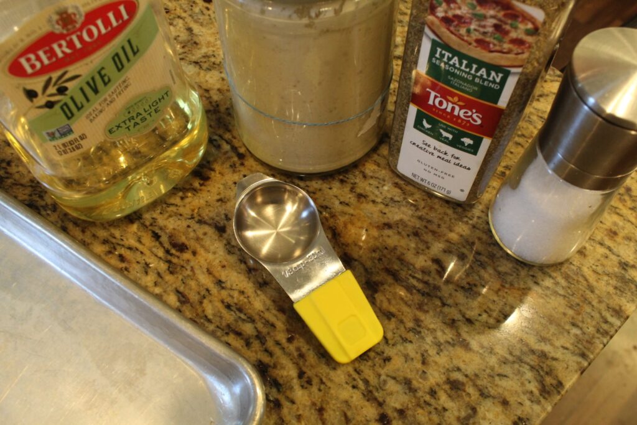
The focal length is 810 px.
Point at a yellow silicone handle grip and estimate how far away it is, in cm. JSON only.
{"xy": [341, 318], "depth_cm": 40.2}
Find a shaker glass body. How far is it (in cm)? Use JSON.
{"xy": [543, 211], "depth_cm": 39.8}
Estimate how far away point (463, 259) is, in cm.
43.2
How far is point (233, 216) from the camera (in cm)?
44.1
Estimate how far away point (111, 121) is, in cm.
39.7
